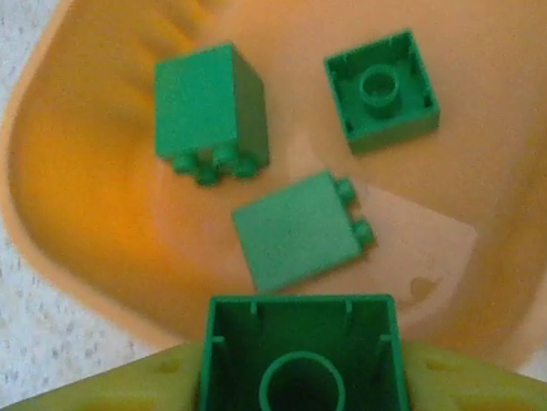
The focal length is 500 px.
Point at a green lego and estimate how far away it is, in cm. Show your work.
Location: (386, 104)
Edge pixels: (367, 45), (398, 140)
Apparent span = √((398 - 367)² + (140 - 45)²) = 100 px
Physical span ≈ 3.5 cm
Depth = focal length · physical span / apparent span = 500 · 3.5 / 100 = 17.5 cm
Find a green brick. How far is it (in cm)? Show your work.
Location: (299, 232)
Edge pixels: (244, 254), (347, 211)
Apparent span = √((347 - 244)² + (254 - 211)²) = 112 px
Physical span ≈ 3.8 cm
Depth = focal length · physical span / apparent span = 500 · 3.8 / 112 = 17.0 cm
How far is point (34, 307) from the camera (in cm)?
21.1
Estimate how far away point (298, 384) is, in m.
0.088
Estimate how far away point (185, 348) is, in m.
0.085
